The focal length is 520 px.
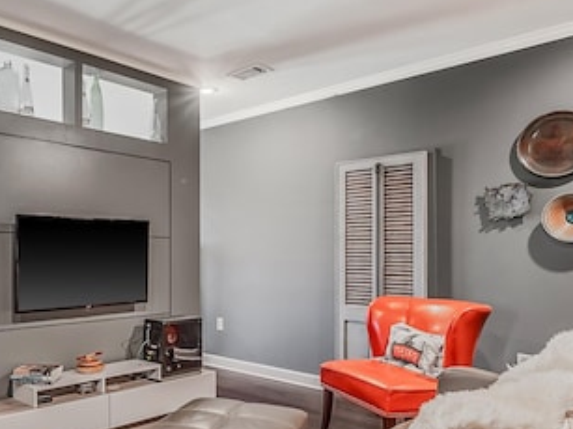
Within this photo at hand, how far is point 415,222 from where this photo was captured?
4153 mm

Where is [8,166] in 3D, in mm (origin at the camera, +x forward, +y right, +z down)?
(2932, -1696, -300)

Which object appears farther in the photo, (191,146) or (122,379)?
(191,146)

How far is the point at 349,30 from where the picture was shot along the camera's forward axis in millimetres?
3630

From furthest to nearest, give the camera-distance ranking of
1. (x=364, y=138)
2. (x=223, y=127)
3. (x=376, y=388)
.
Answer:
(x=223, y=127) > (x=364, y=138) > (x=376, y=388)

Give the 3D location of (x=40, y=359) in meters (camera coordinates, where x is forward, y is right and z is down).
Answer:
(2.97, -1.54, 0.91)

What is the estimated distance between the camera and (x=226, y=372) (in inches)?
197

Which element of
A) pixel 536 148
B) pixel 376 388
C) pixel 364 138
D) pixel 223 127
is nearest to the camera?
pixel 376 388

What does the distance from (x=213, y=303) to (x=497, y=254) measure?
2.67 metres

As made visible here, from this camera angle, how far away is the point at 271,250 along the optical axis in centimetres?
501

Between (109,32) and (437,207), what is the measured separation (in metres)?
2.66

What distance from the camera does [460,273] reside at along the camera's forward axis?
13.4 ft

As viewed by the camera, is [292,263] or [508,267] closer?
[508,267]

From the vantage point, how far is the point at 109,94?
3.91 metres

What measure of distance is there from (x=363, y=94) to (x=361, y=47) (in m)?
0.72

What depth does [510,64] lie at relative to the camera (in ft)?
13.2

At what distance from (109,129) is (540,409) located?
337 centimetres

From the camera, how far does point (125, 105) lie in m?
4.07

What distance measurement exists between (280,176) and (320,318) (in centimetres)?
135

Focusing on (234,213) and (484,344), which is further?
(234,213)

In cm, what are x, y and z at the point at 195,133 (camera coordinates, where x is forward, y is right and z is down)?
(432, -78, -67)

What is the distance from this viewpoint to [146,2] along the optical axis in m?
2.99

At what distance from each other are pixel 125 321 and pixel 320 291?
70.6 inches
